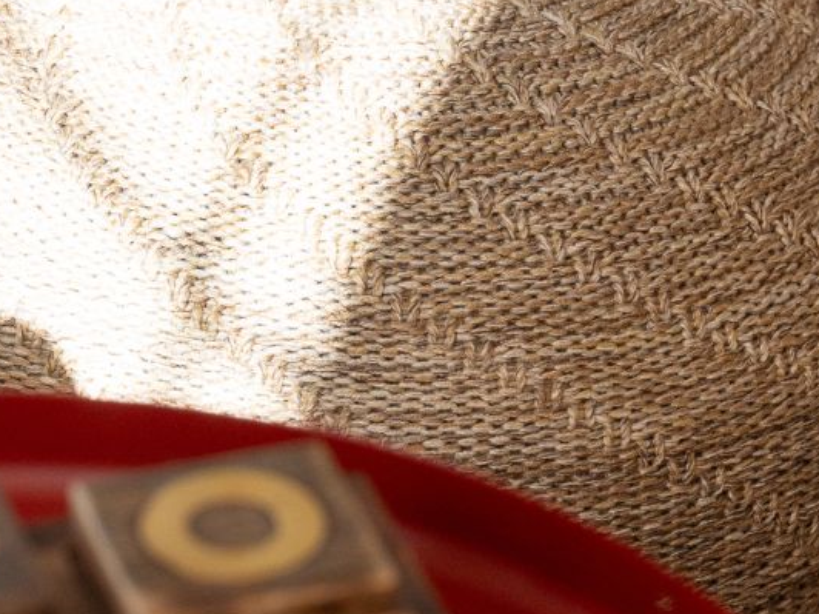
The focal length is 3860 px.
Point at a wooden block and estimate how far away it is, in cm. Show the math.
Position in the image: (231, 543)
Endpoints: (79, 543), (384, 543)
Span in pixels = 384 - 79 = 305 px
True span ≈ 4.5 cm
Depth = focal length × true span / span in pixels = 3860 × 4.5 / 305 = 57.0 cm
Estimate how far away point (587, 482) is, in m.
0.840
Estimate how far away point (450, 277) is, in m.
0.819
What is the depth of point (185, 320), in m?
0.819
